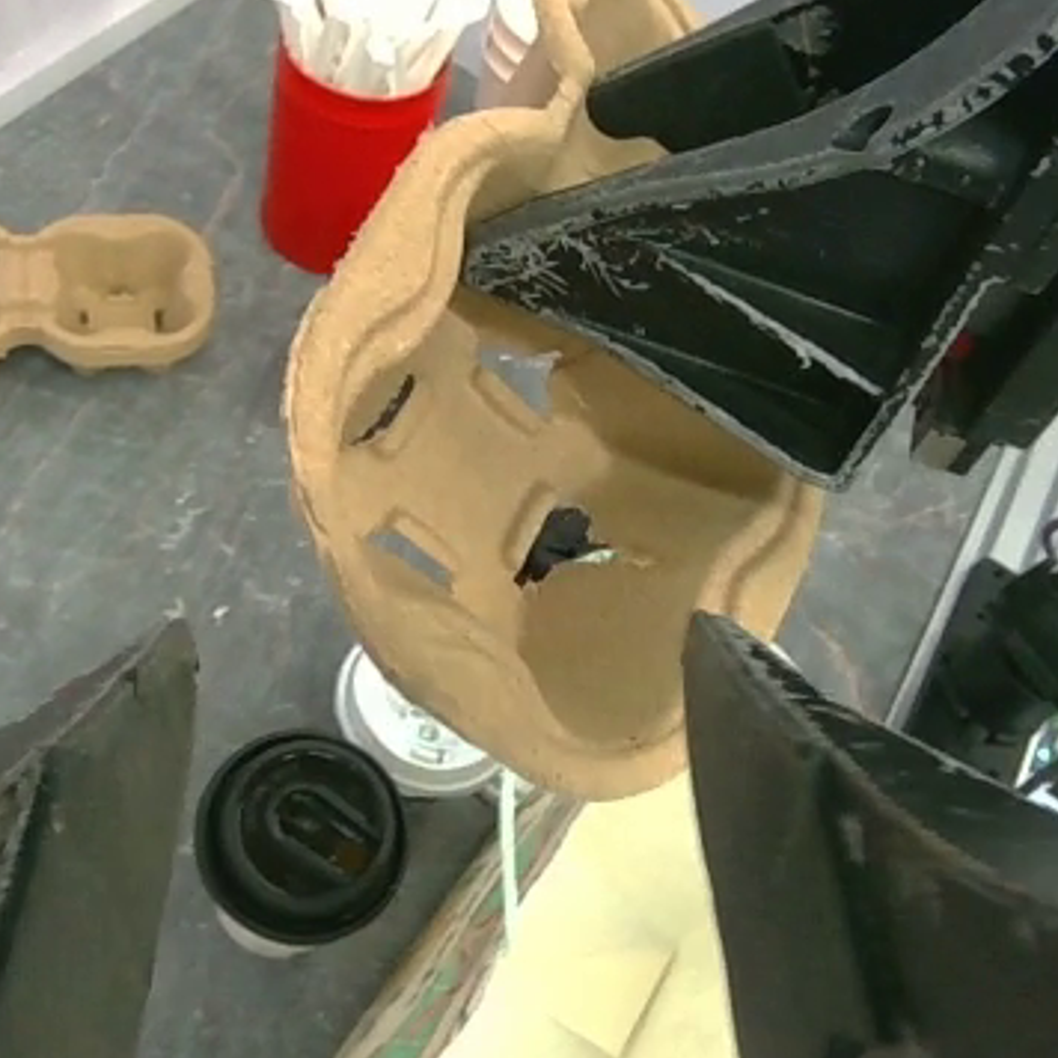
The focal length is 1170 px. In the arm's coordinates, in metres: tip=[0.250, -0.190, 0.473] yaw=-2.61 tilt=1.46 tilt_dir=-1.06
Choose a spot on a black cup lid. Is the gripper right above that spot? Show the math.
Black cup lid: at (298, 815)
Where the gripper would land: (406, 721)
Gap right in the picture ≈ -0.002 m
Gap up in the picture ≈ 0.086 m (measured parallel to the ground, though from here the point appears below the landing spot)
Picture right, in the arm's axes = (cos(yaw), sin(yaw)) = (cos(-2.61), sin(-2.61)) = (-0.862, -0.507)
Picture up, in the arm's axes = (-sin(yaw), cos(yaw)) = (0.507, -0.862)
Move = gap right * picture right + gap up * picture up = -0.002 * (-0.862, -0.507) + 0.086 * (0.507, -0.862) = (0.045, -0.073) m
Goal = tip + move = (0.250, -0.190) + (0.045, -0.073) = (0.295, -0.263) m
Length of the move = sqrt(0.045^2 + (-0.073)^2) = 0.086 m
Lined up (within 0.02 m)? 0.086 >= 0.02, so no
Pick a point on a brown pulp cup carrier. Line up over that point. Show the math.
Brown pulp cup carrier: at (456, 420)
Where the gripper would land: (406, 721)
Gap right in the picture ≈ 0.011 m
Gap up in the picture ≈ 0.072 m
Picture right, in the arm's axes = (cos(yaw), sin(yaw)) = (cos(-2.61), sin(-2.61)) = (-0.862, -0.507)
Picture up, in the arm's axes = (-sin(yaw), cos(yaw)) = (0.507, -0.862)
Move = gap right * picture right + gap up * picture up = 0.011 * (-0.862, -0.507) + 0.072 * (0.507, -0.862) = (0.027, -0.068) m
Goal = tip + move = (0.250, -0.190) + (0.027, -0.068) = (0.277, -0.258) m
Length of the move = sqrt(0.027^2 + (-0.068)^2) = 0.073 m
Lined up already (within 0.02 m)? 0.073 >= 0.02, so no
